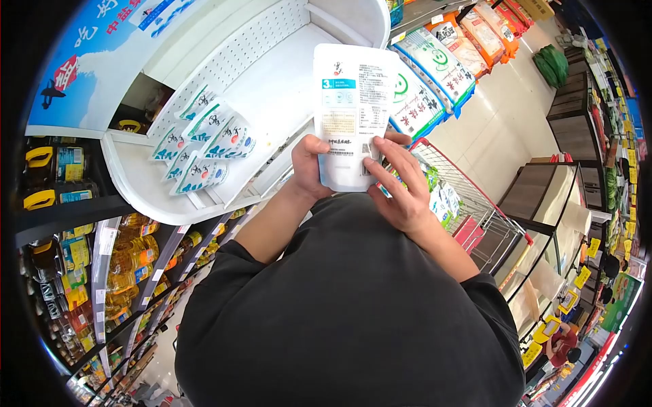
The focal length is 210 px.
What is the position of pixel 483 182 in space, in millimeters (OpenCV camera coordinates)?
(1422, -239, 1599)

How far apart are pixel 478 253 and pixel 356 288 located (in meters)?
1.000

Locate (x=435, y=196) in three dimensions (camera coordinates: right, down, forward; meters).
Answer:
(0.535, -0.059, 1.008)

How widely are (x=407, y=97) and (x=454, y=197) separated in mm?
612

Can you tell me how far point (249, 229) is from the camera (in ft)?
1.142

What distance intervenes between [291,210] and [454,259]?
1.039 feet

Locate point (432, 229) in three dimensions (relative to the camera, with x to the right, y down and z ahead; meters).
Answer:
(0.176, 0.039, 0.340)

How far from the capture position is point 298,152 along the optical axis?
0.273m

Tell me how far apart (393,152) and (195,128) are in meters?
0.393

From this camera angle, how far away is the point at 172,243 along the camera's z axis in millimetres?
607

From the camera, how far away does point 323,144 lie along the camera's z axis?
0.860 ft

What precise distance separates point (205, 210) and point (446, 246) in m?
0.534

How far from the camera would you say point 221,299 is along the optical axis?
8.38 inches

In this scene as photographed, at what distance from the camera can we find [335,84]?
0.231 metres

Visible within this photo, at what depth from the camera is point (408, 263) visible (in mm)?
268

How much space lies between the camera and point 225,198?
53.5 cm

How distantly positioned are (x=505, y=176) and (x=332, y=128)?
2.279 meters

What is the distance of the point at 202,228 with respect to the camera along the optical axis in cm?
95.5
